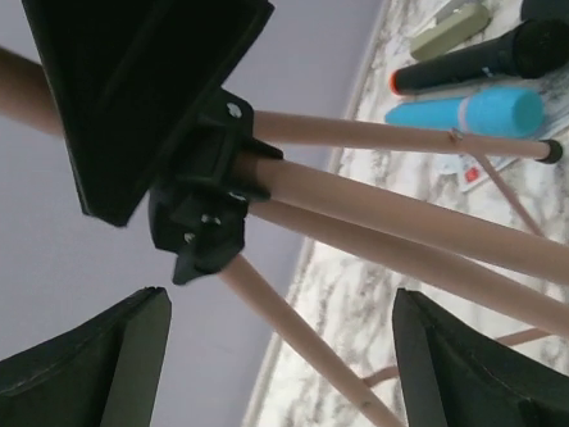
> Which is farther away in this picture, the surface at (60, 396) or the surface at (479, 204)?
the surface at (479, 204)
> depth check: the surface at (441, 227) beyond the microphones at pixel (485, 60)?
no
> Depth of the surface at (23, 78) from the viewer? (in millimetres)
around 146 mm
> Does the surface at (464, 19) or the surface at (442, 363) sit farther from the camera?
the surface at (464, 19)
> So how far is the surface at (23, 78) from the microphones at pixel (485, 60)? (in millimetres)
around 427 mm
